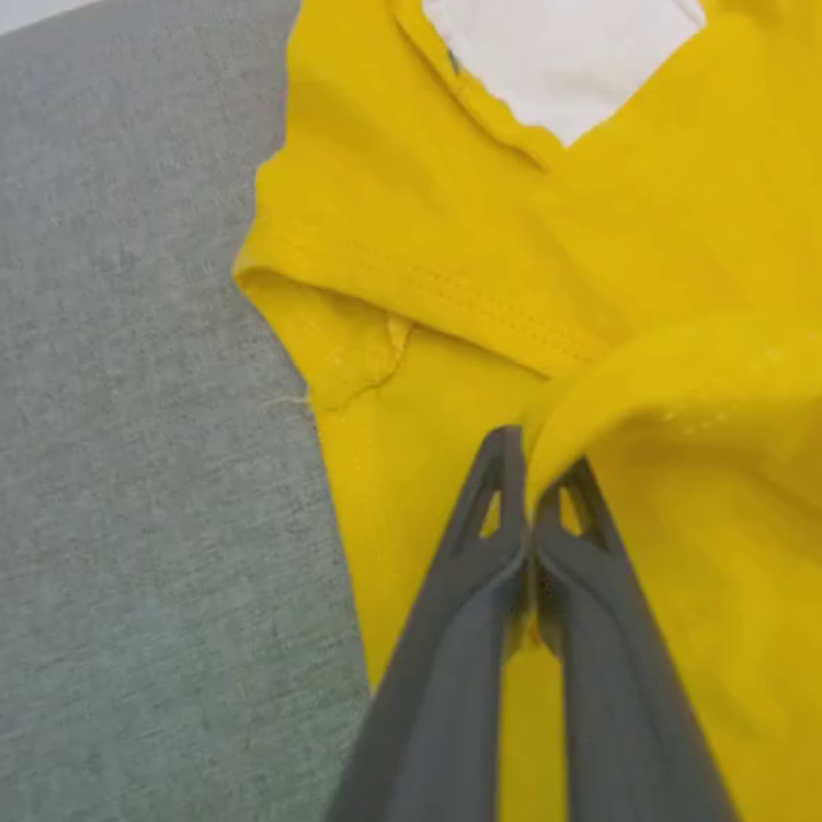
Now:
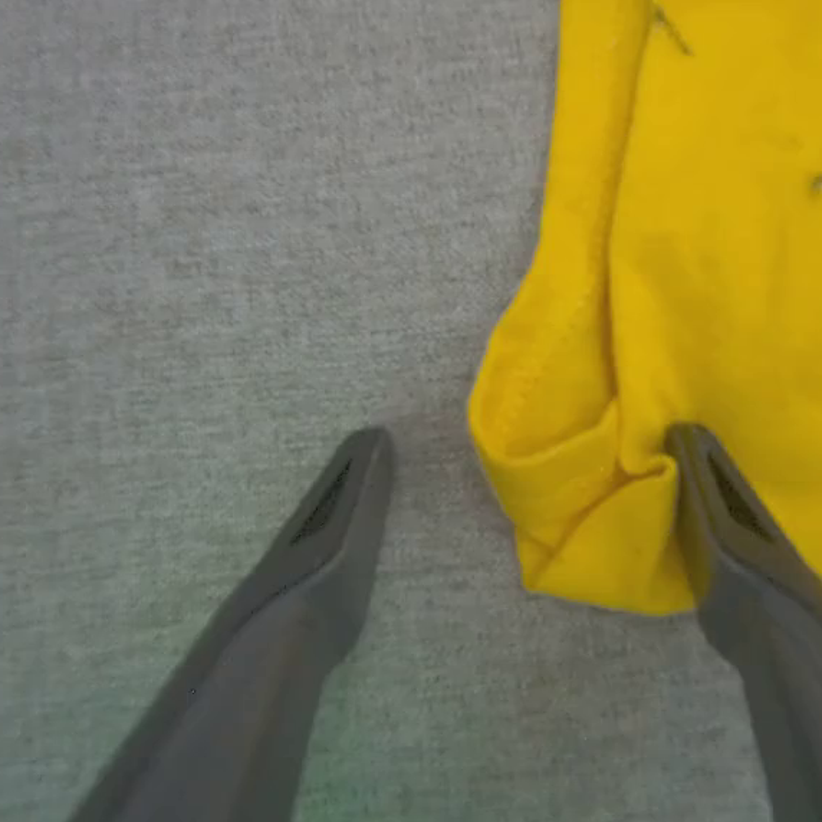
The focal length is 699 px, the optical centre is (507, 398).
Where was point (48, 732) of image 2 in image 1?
out of view
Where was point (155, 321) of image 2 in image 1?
out of view
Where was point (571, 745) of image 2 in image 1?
out of view
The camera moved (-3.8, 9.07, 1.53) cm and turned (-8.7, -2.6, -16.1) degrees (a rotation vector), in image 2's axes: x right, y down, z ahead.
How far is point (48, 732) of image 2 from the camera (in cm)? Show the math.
In image 1: out of view, so can't triangulate
Depth ≈ 9.1 cm
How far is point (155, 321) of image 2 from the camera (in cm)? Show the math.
In image 1: out of view, so can't triangulate
Depth ≈ 10.1 cm
